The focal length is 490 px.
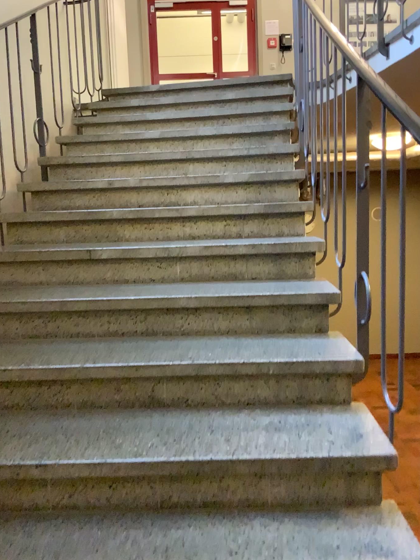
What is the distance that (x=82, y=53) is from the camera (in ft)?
12.9

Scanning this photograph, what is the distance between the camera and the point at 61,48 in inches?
137

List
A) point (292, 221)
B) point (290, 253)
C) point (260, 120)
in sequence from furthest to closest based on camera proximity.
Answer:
point (260, 120) > point (292, 221) > point (290, 253)

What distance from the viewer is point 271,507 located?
1.37m

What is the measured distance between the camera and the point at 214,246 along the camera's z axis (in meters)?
2.16

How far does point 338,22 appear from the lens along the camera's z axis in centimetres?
339

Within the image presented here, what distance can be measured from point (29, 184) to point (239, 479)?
2.16 meters

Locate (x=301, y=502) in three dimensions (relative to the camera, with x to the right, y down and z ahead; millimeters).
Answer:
(253, 613, 1365)

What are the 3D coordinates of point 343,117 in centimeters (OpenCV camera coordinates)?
(49, -59, 178)

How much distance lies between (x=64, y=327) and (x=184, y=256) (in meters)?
0.61

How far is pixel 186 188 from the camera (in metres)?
2.67

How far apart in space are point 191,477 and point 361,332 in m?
0.73

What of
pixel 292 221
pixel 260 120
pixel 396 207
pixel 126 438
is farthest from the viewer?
pixel 260 120

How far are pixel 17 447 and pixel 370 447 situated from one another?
99 centimetres

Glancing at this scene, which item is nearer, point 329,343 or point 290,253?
point 329,343

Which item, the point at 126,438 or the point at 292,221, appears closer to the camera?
the point at 126,438

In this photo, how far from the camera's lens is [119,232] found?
246cm

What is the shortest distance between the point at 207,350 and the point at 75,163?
183 cm

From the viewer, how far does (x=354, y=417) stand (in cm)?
153

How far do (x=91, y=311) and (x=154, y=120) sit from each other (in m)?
2.06

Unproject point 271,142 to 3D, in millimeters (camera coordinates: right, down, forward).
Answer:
(393, -872, 3102)

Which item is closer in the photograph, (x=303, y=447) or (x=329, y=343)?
(x=303, y=447)

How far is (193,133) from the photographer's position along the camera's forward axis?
10.9ft
